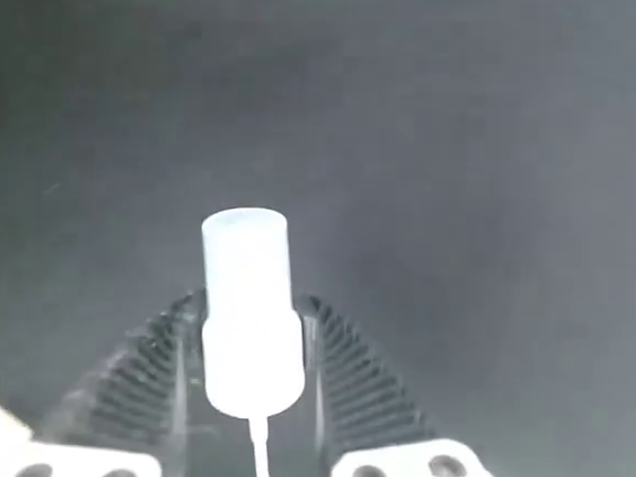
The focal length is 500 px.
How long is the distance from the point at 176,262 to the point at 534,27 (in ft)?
0.649

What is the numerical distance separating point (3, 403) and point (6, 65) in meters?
0.143

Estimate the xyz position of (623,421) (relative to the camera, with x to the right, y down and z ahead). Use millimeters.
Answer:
(186, 111, 314)

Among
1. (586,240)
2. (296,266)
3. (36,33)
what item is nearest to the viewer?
(36,33)

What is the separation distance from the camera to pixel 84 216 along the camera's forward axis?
0.207 metres

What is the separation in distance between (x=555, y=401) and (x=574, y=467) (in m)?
0.052

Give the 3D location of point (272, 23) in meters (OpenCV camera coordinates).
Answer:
(-0.019, -0.090, 0.207)

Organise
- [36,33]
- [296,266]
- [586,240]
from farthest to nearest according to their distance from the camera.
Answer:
[586,240] → [296,266] → [36,33]

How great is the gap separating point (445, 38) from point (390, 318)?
0.136 meters

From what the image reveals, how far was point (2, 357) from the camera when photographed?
213 mm

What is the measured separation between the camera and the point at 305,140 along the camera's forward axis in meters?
0.222

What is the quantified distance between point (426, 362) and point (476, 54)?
15.5 centimetres

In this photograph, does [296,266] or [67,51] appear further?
[296,266]

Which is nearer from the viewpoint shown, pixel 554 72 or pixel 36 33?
pixel 36 33

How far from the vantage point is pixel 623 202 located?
0.894 feet

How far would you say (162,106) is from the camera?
20.4cm

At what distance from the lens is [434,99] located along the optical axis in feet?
0.763

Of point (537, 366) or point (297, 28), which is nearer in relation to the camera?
point (297, 28)

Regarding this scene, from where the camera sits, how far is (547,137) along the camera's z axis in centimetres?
25.2

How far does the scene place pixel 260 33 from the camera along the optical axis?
20.7 cm

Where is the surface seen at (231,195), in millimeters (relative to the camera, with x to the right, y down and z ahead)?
(-39, -19, 221)

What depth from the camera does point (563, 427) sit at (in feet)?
0.996

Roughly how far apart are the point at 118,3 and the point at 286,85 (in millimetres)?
72
